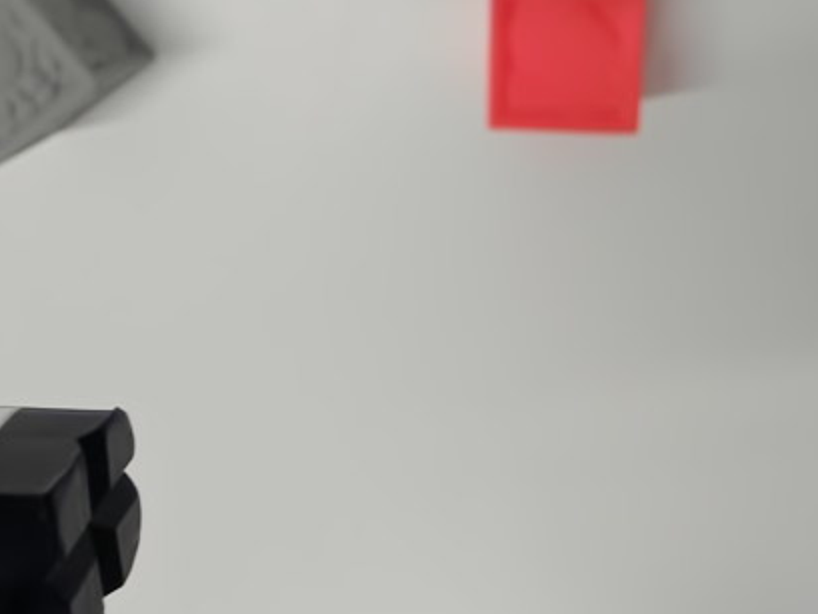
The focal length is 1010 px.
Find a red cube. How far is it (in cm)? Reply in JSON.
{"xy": [567, 57], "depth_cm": 35.4}
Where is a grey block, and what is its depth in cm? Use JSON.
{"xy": [29, 43], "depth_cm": 35.7}
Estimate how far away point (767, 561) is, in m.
0.47
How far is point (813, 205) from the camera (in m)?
0.42
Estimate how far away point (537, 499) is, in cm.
46.5
